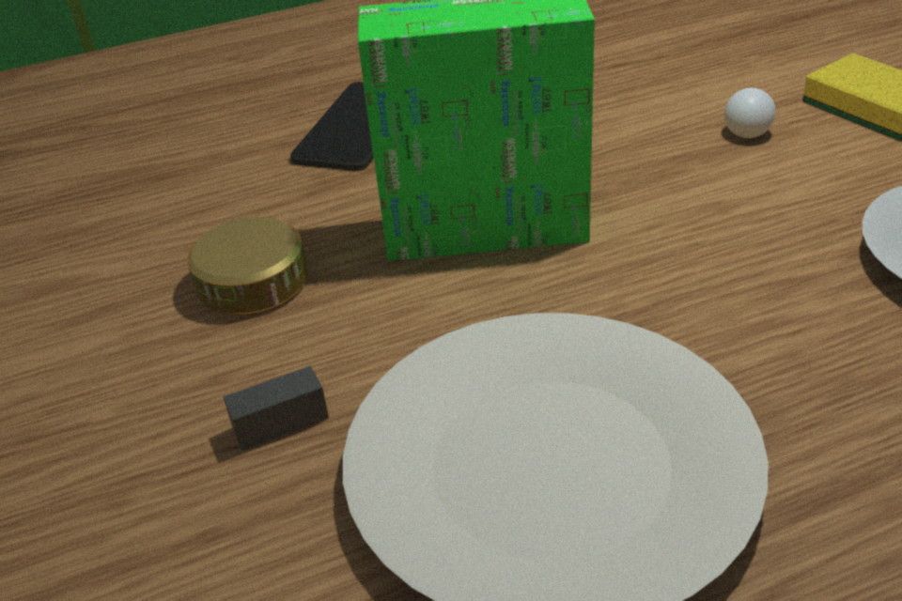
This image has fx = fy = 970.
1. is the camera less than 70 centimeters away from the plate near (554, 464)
yes
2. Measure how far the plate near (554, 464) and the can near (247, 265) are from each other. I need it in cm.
27.2 centimeters
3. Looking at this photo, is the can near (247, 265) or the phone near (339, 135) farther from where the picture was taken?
the phone
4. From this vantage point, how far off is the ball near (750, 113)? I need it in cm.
82.8 centimeters
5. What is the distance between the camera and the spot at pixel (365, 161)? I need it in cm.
85.8 centimeters
